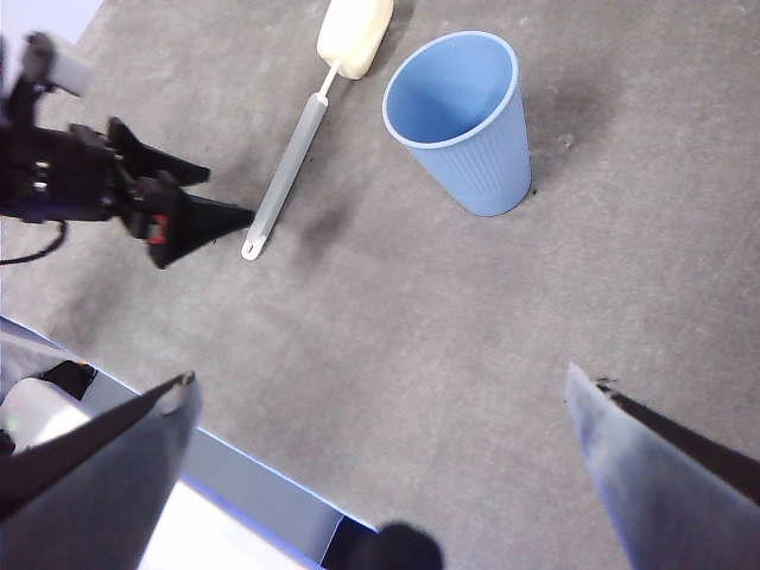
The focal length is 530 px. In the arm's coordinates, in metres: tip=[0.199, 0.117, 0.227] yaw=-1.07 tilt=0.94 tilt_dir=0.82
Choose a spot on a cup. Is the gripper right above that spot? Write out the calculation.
Cup: at (488, 160)
Spot straight below the gripper: (534, 496)
Gap right in the image ≈ 0.009 m, after correcting for the viewing angle (in raw pixels, the point is left of the landing spot)
Gap up in the image ≈ 0.177 m
Image right, in the arm's axes = (cos(yaw), sin(yaw)) = (cos(-1.07), sin(-1.07)) = (0.480, -0.877)
Image up, in the arm's axes = (-sin(yaw), cos(yaw)) = (0.877, 0.480)
Move = gap right × image right + gap up × image up = 0.009 × (0.480, -0.877) + 0.177 × (0.877, 0.480) = (0.160, 0.077) m
Goal = tip + move = (0.199, 0.117) + (0.160, 0.077) = (0.359, 0.194) m
Length of the move = √(0.160² + 0.077²) = 0.178 m
Lined up (within 0.02 m)? 0.178 ≥ 0.02, so no
